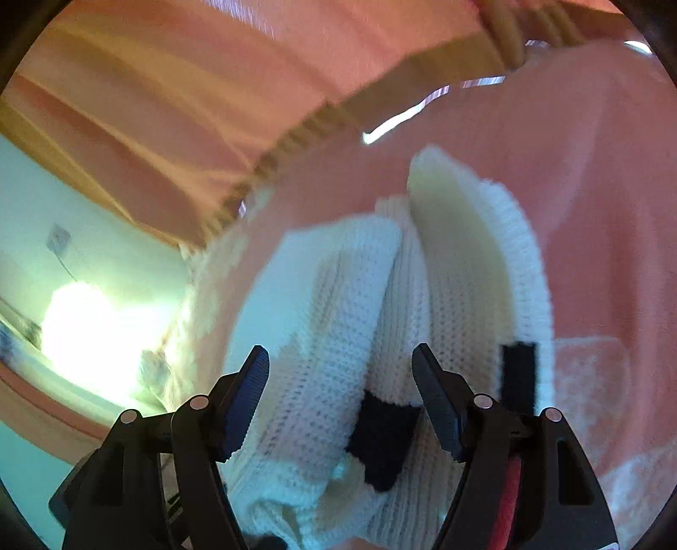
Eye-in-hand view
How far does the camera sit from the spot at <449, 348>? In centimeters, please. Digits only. 12.6
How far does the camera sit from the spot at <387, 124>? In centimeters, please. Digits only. 33.6
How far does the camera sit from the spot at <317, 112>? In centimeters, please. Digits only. 39.6
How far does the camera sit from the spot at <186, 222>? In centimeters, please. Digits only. 65.7
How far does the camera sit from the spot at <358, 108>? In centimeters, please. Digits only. 31.7
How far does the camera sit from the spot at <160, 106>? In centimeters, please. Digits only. 34.4
